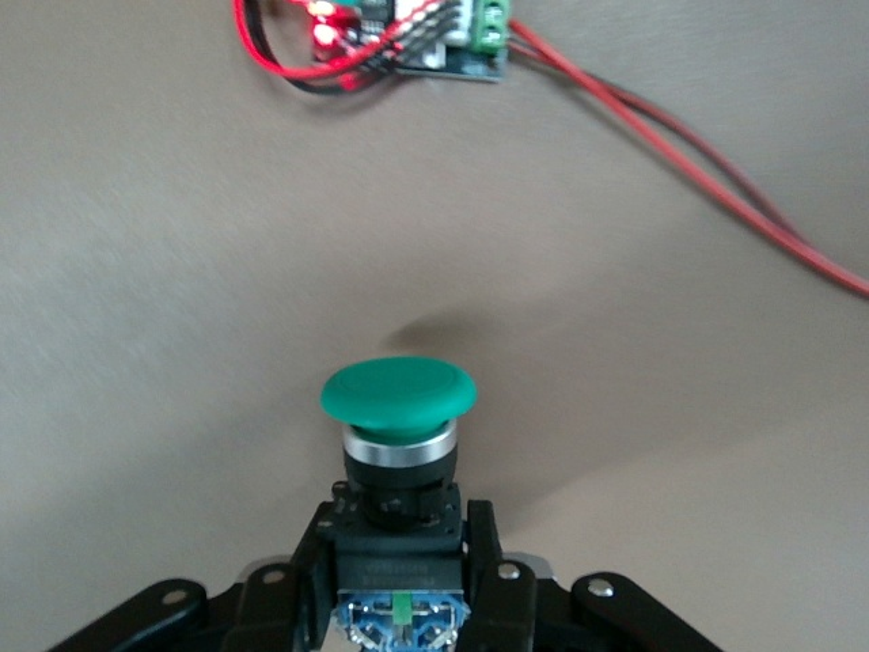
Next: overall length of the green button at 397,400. The true length of the green button at 397,400, not its pixel size, is 4 centimeters.
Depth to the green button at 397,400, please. Relative to the camera, the green button at 397,400 sits at a depth of 12 centimeters.
